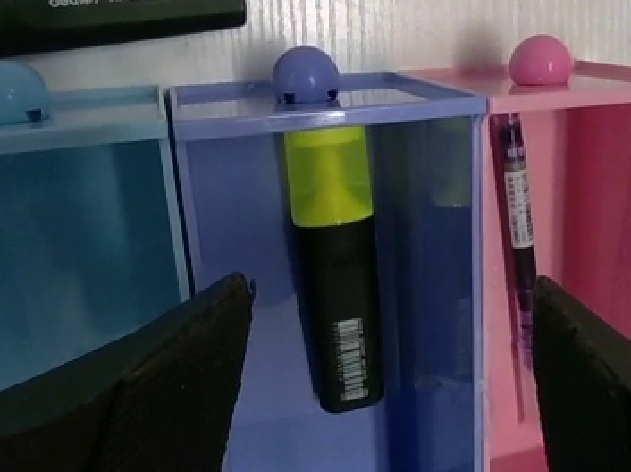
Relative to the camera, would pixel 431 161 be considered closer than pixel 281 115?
No

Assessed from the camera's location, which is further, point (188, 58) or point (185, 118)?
point (188, 58)

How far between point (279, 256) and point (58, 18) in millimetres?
99

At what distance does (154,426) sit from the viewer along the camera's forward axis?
0.337 ft

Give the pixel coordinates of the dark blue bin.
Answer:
(381, 93)

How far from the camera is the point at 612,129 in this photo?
0.747 ft

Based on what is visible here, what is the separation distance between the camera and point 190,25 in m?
0.210

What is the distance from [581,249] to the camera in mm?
259

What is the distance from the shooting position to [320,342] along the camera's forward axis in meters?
0.247

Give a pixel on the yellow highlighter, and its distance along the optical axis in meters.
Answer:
[331,258], 0.234 meters

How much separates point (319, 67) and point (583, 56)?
11.6 centimetres

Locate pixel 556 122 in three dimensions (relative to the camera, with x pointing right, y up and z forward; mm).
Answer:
(89, 42, 250)

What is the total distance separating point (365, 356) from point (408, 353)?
0.016 meters

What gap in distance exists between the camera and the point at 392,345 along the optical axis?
0.856 ft

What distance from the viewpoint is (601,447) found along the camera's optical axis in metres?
0.090

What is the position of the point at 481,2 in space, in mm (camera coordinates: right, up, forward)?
(57, 81, 235)

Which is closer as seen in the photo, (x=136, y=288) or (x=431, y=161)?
(x=431, y=161)

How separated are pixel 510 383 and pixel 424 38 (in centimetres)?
14.3

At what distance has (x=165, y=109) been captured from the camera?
175mm
